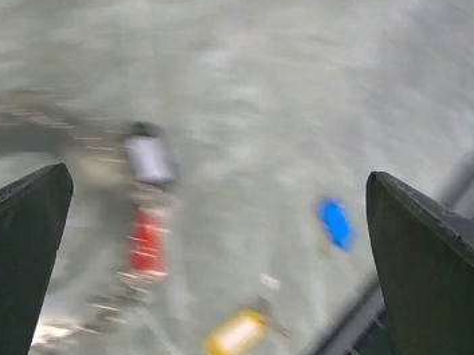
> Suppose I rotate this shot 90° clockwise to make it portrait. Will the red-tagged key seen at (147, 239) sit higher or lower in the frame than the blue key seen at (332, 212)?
higher
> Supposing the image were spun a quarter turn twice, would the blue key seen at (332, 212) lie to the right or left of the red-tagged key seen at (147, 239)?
left
